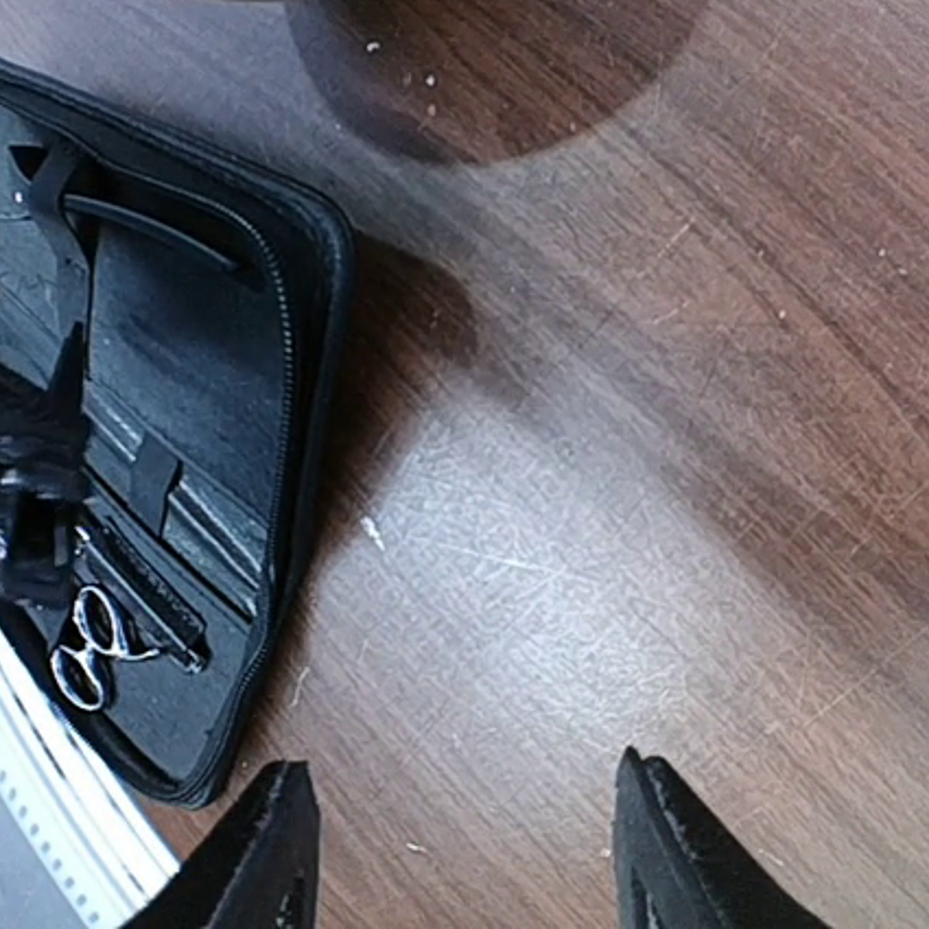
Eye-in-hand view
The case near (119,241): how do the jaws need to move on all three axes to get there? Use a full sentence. The three-part move needed to put the fingertips on the case near (119,241) is 3.8in to the left, 2.0in up and 5.3in forward.
